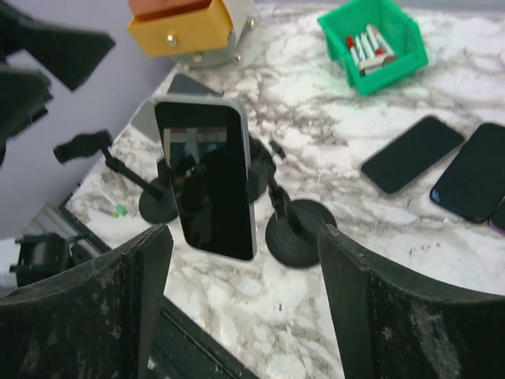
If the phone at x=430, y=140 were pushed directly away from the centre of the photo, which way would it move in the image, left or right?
right
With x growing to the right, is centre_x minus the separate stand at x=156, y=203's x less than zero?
no
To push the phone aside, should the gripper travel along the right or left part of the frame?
right
